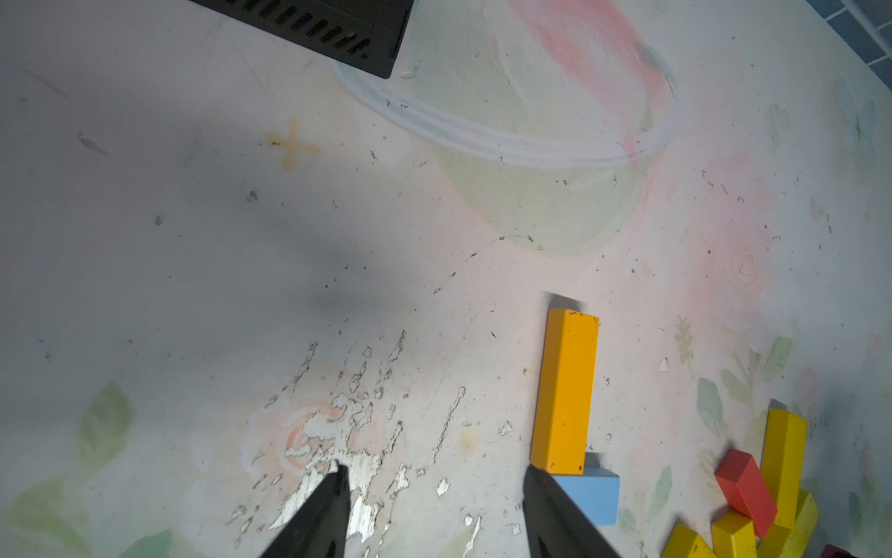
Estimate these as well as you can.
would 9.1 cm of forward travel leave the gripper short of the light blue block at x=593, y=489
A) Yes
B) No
B
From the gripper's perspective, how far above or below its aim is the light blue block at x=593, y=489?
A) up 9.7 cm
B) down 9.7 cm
B
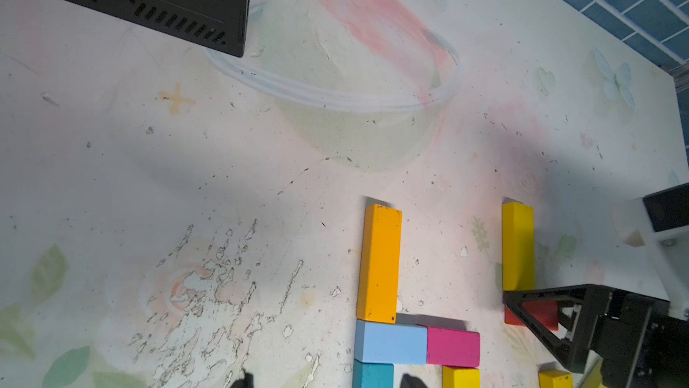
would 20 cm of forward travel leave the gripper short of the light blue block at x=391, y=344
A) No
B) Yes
A
